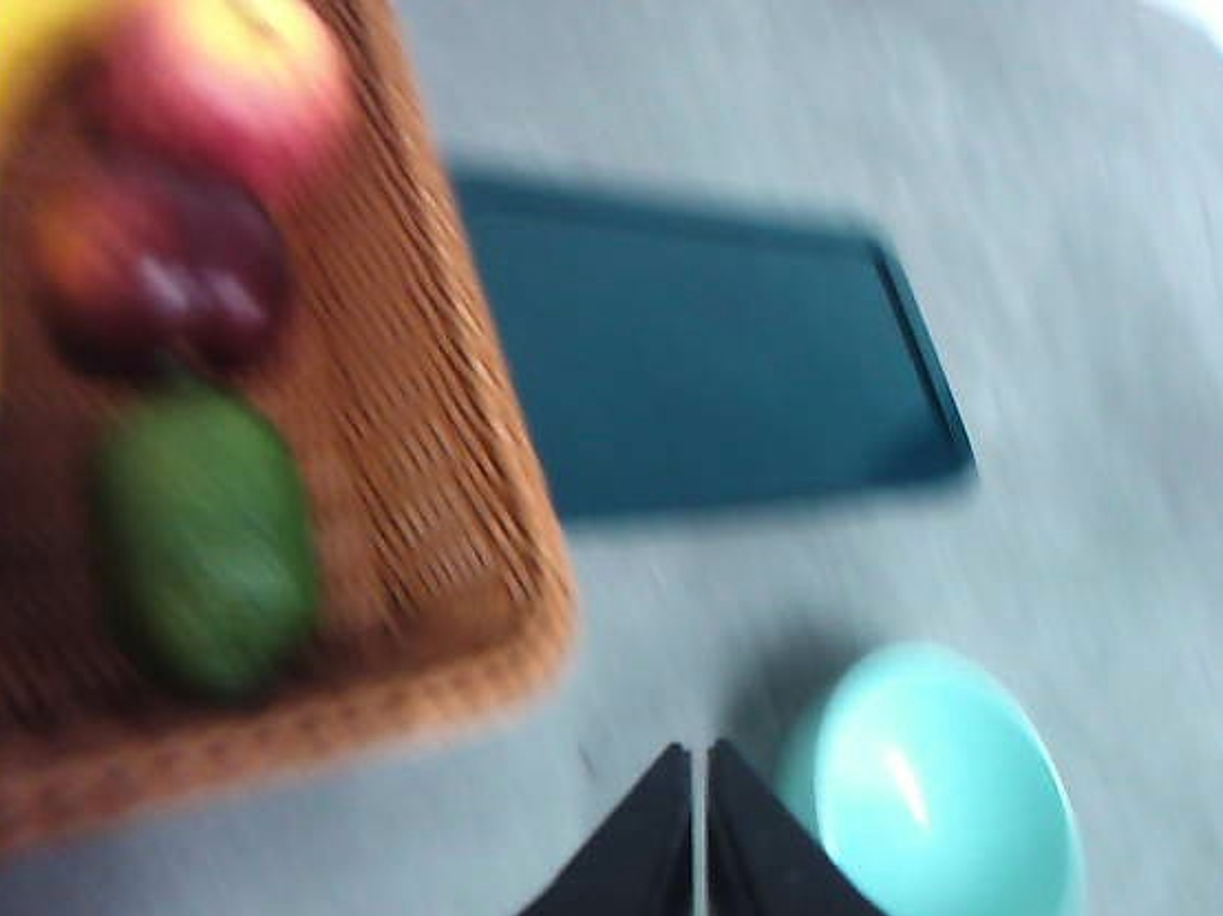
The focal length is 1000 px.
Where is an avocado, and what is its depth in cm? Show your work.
Position in the image: (201, 513)
Endpoints: (182, 383), (224, 698)
Apparent size = sqrt((224 - 182)**2 + (698 - 383)**2) = 318 px
Physical size ~ 8.4 cm
Distance = focal length * physical size / apparent size = 1000 * 8.4 / 318 = 26.4 cm
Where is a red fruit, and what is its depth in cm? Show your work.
Position in the image: (157, 259)
Endpoints: (154, 161), (168, 351)
Apparent size = sqrt((168 - 154)**2 + (351 - 161)**2) = 191 px
Physical size ~ 5.1 cm
Distance = focal length * physical size / apparent size = 1000 * 5.1 / 191 = 26.7 cm
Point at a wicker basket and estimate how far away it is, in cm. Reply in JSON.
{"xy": [447, 619], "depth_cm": 30.5}
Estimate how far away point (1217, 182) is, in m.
0.88
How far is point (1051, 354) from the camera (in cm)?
61.9
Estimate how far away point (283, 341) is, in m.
0.29
